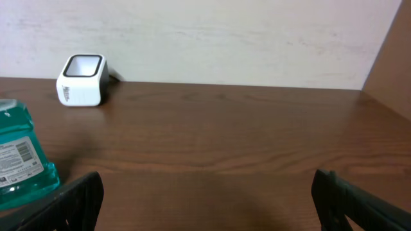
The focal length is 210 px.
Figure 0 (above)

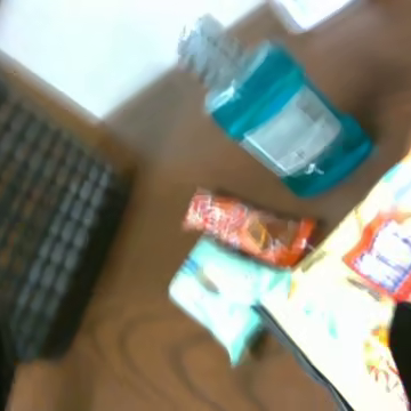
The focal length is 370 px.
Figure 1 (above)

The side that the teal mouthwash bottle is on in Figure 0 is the left.
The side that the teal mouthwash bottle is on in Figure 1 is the right.
